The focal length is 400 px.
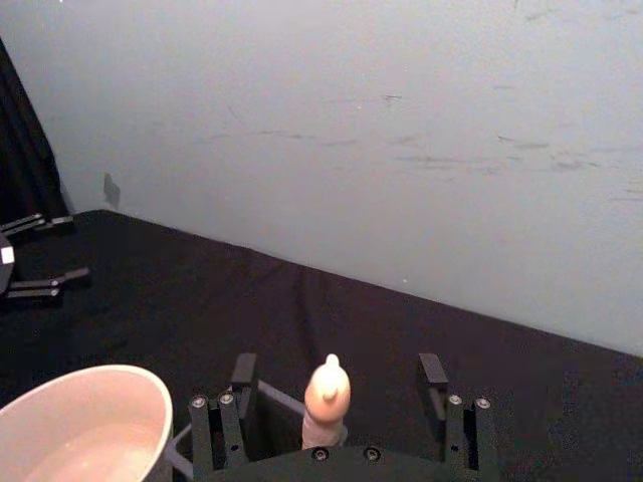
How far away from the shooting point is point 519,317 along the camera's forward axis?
1.323 feet

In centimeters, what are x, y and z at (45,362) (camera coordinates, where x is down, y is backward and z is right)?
(12.7, -41.3, -28.8)

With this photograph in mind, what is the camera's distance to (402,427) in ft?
1.013

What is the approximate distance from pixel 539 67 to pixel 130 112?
588 mm

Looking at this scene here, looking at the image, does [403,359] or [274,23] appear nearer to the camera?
[403,359]

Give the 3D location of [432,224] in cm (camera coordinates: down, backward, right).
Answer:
(-1.8, -41.6, 11.9)

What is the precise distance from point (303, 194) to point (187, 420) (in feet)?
0.936

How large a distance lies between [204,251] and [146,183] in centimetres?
20.3

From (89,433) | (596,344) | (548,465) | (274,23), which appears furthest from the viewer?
(274,23)

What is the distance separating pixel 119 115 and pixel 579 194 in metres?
0.670

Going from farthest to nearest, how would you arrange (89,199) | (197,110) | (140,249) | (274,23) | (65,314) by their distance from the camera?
(89,199) → (140,249) → (197,110) → (65,314) → (274,23)

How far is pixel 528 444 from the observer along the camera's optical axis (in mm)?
284

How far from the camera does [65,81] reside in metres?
0.712

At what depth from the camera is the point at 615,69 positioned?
0.921 feet

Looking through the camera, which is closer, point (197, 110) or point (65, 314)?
point (65, 314)

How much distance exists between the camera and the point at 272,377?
36.8 cm

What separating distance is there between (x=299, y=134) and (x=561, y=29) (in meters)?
0.268

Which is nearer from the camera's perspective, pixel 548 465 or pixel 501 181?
pixel 548 465

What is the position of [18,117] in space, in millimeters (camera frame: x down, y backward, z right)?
(-257, -816, -626)

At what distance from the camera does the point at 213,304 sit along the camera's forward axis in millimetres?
477

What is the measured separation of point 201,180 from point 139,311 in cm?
22.4

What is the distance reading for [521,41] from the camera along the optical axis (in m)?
0.304

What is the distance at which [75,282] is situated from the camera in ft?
1.116
